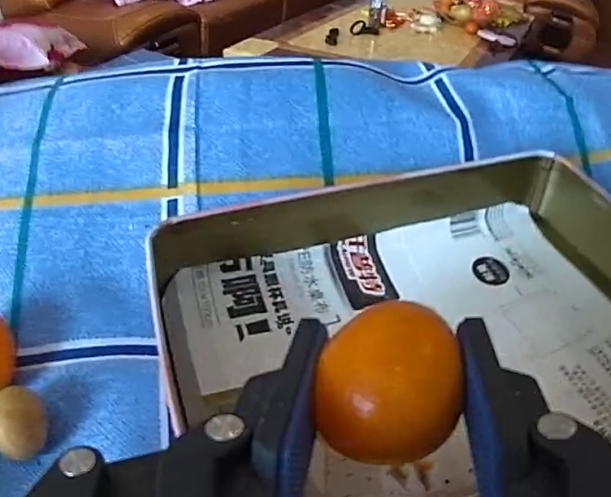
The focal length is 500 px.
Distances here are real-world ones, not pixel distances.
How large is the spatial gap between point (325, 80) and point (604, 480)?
24.3 centimetres

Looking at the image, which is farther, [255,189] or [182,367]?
[255,189]

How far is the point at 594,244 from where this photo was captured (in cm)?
21.5

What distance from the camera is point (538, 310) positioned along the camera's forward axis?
20.8 centimetres

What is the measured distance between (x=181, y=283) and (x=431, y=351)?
13.1cm

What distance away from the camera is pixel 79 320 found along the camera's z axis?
20.2cm

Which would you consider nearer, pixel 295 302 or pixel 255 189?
pixel 295 302

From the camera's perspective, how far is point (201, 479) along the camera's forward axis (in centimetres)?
7.1

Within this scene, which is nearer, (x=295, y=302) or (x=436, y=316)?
(x=436, y=316)

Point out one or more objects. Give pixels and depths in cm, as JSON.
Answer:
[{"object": "open tin tray", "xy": [324, 214], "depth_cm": 21.2}, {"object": "orange", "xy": [388, 382], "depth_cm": 9.5}, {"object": "blue checked cloth", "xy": [96, 154], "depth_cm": 23.7}]

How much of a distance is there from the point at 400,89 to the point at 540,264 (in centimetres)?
12.5

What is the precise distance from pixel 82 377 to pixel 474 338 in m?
0.153

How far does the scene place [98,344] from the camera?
7.66 inches

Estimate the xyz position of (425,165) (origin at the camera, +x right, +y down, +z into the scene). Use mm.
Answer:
(62, -43, 252)

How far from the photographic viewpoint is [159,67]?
0.866 feet

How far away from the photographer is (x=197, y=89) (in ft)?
0.837

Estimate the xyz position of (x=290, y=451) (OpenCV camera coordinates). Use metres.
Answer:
(-0.004, 0.035, 0.081)

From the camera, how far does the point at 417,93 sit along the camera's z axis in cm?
27.1
